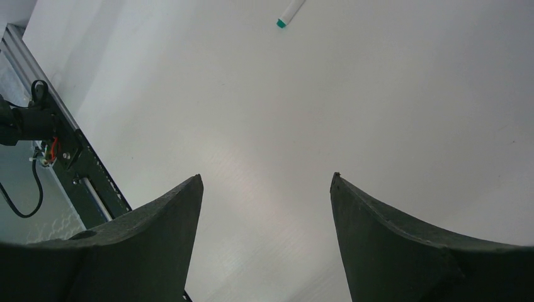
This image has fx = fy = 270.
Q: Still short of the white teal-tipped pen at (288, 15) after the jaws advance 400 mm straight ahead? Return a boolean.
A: false
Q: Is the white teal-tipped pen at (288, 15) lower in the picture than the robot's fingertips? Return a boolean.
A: false
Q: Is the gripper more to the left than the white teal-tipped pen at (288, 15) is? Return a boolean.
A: true
